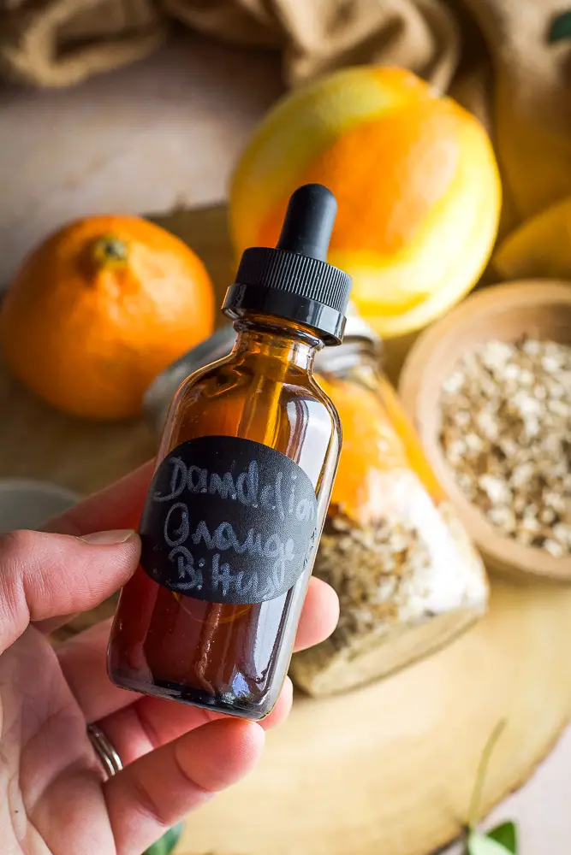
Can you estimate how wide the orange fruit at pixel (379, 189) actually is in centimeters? roughly 7.9 cm
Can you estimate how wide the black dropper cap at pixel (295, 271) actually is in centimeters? roughly 2.5 cm
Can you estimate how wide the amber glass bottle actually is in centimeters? roughly 3.9 cm
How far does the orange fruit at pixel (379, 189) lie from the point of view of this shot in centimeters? roughly 34.2 cm
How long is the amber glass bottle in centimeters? roughly 12.1 cm
